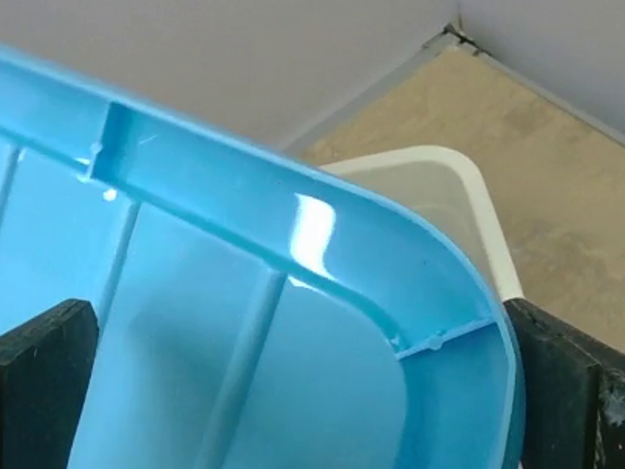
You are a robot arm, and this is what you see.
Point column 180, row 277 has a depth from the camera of 6.4 in.
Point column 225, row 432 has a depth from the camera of 6.1 in.
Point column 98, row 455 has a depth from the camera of 6.5 in.
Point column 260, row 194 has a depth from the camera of 6.1 in.
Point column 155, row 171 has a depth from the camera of 6.5 in.
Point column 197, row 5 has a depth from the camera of 24.6 in.
